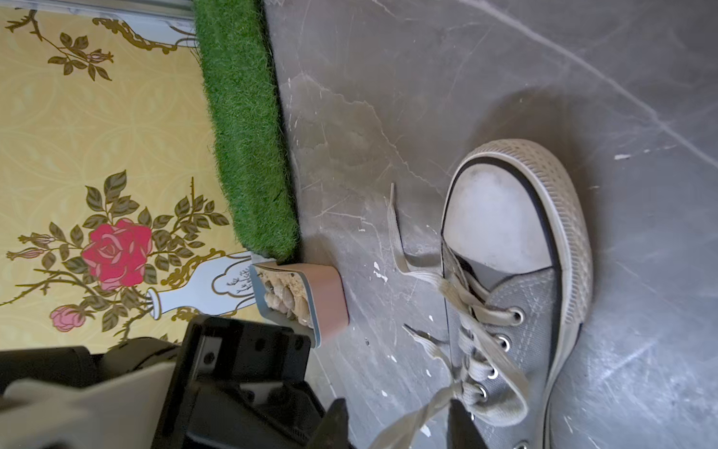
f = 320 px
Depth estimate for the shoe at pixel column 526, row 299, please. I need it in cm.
That's 15.1 cm.
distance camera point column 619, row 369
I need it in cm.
Close to 15.7 cm.
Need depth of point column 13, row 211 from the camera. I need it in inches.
That's 23.8 in.
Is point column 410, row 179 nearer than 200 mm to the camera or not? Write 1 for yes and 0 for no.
0
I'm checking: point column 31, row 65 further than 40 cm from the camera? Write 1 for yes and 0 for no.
1
